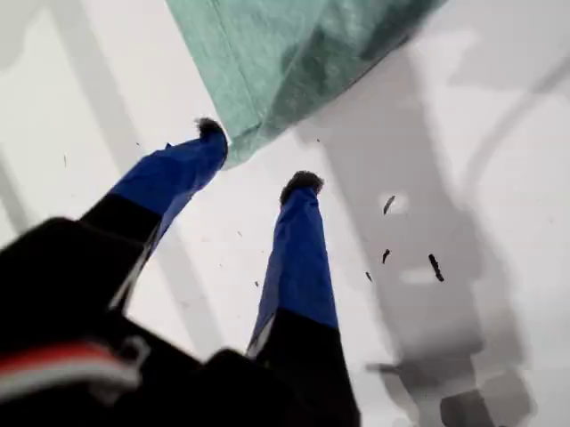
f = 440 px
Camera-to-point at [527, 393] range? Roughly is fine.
It's about 25 centimeters away.
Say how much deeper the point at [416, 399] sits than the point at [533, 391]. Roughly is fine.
By about 4 centimeters.
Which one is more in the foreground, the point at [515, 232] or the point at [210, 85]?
The point at [515, 232] is nearer the lens.
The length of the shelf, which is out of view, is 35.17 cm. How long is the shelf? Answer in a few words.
35.17 cm long
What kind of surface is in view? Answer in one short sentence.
It is a smooth white surface with shadows across it.
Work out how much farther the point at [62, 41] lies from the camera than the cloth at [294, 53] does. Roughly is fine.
The point at [62, 41] is farther by 6 centimeters.
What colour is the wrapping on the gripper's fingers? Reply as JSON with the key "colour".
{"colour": "blue"}
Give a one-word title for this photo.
Gripper
